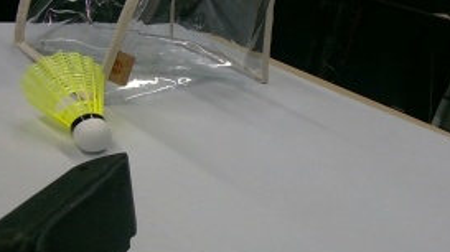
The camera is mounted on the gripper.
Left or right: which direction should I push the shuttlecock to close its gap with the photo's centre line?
Right

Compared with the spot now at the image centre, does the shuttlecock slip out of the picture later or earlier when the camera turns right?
Earlier

